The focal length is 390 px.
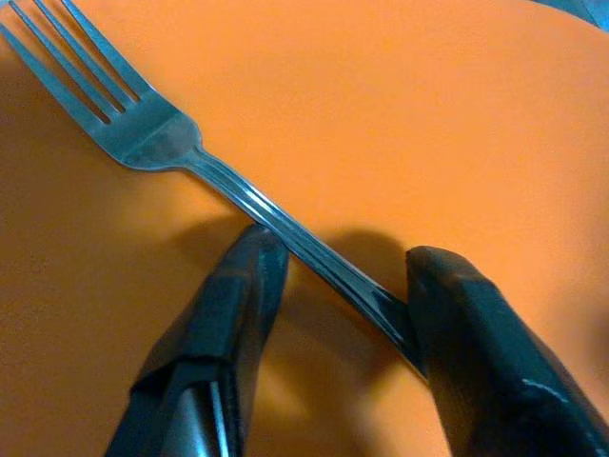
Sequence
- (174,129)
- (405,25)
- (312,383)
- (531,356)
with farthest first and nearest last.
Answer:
(405,25) → (174,129) → (312,383) → (531,356)

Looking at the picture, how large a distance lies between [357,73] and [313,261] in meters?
0.068

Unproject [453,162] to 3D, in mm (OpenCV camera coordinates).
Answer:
(46, -21, 121)

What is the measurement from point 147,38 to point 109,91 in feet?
0.075

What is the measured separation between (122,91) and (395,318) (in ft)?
0.342

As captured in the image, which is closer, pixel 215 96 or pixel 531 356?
pixel 531 356

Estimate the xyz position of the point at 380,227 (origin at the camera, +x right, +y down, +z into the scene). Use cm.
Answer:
(2.0, 0.0, 11.0)

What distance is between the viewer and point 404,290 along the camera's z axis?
102 mm

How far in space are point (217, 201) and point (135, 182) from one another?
25 mm

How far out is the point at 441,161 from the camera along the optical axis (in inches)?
4.76

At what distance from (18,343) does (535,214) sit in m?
0.142

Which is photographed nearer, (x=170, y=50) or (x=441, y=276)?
(x=441, y=276)

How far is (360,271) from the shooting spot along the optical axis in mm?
102

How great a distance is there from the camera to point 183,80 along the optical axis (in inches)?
4.78

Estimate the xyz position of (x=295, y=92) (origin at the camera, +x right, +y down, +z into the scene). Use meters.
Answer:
(-0.004, -0.044, 0.125)

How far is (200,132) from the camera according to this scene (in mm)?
115

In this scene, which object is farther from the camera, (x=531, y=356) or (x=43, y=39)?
(x=43, y=39)

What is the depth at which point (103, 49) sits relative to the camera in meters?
0.119

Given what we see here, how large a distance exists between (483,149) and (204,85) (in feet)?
0.301

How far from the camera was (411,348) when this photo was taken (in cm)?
9.4

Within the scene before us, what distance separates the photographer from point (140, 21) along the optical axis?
0.417 ft

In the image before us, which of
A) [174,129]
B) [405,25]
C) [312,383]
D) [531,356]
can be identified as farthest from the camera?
[405,25]

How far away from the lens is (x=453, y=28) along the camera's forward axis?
5.55 inches
